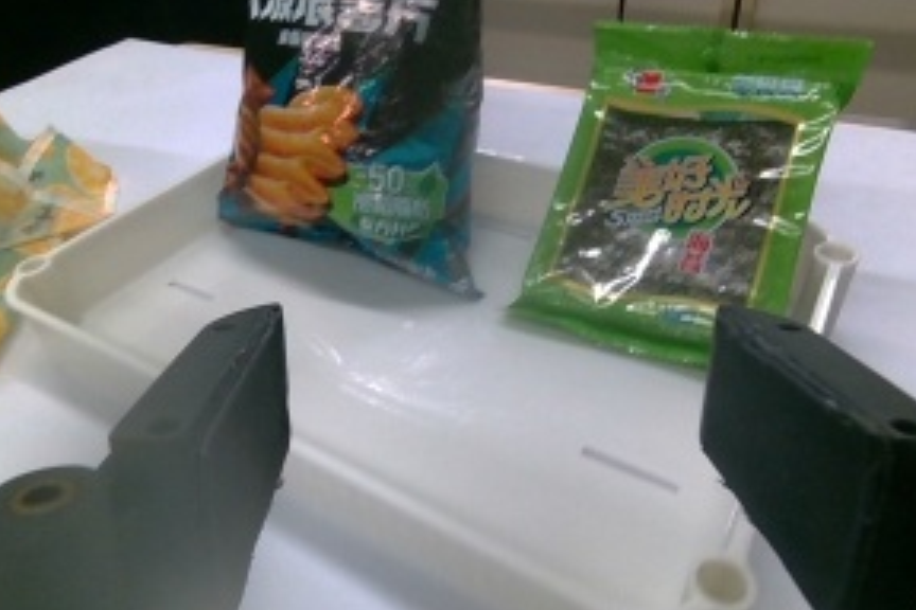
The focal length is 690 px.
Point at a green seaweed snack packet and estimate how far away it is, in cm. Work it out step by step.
Location: (675, 220)
Edge pixels: (574, 145), (805, 214)
Apparent size = √((805 - 574)² + (214 - 145)²) = 241 px
True size ≈ 10.3 cm
Depth = focal length · true size / apparent size = 690 · 10.3 / 241 = 29.5 cm
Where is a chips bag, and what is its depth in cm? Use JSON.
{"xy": [364, 46], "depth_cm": 29.0}
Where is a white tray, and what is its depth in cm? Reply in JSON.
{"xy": [497, 455], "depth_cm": 25.4}
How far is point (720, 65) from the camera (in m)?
0.312
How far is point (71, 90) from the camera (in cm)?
63.0
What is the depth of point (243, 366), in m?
0.083
